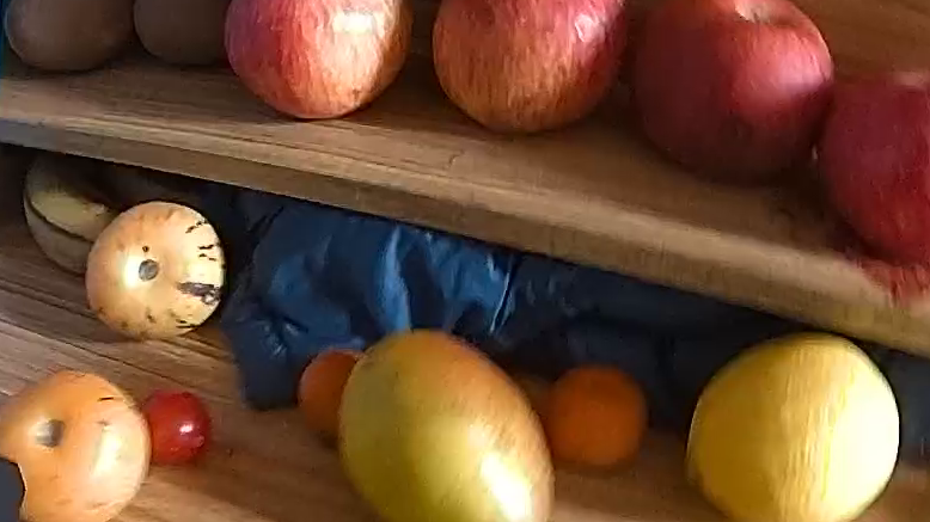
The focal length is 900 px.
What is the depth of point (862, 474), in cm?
23.0
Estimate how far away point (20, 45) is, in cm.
31.3
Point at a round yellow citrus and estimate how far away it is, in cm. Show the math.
Pixel: (794, 434)
Edge pixels: (690, 432), (898, 432)
Span in the image = 898 - 690 = 208 px
Actual span ~ 5.8 cm
Depth = focal length * actual span / span in the image = 900 * 5.8 / 208 = 25.1 cm
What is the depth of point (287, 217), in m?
0.289
